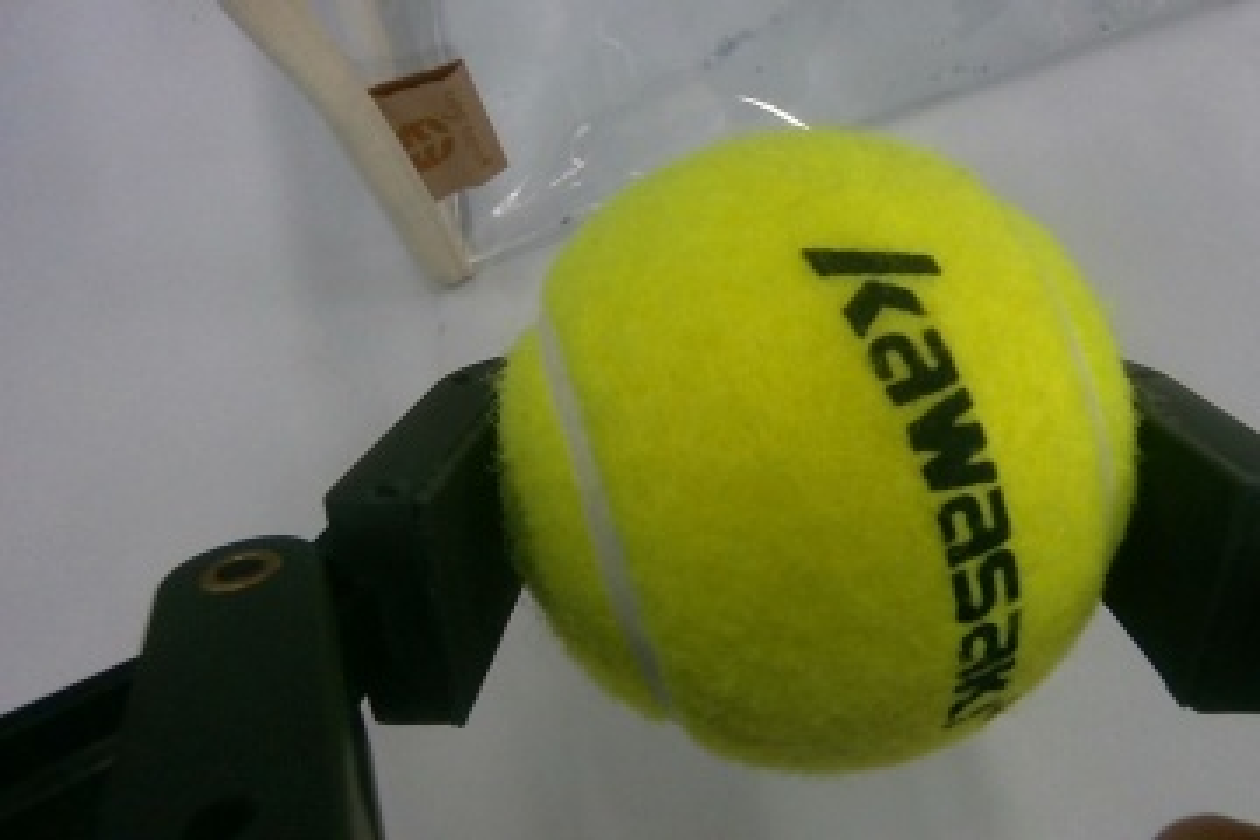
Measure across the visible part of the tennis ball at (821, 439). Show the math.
True span ≈ 6.0 cm
Edges: (681, 721), (958, 167)
Span in the image = √((958 − 681)² + (721 − 167)²) = 619 px
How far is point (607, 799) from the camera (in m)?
0.160
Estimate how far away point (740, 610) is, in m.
0.062
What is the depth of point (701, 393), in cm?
6.1
